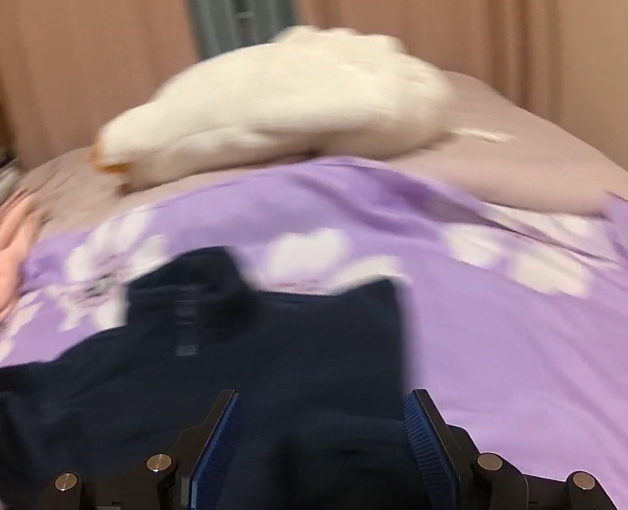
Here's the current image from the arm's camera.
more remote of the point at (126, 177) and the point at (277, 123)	The point at (126, 177).
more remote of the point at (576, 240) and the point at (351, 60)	The point at (351, 60).
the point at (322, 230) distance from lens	42 cm.
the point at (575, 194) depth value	37 cm.
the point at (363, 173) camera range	41 cm.
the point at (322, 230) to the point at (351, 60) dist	27 cm.
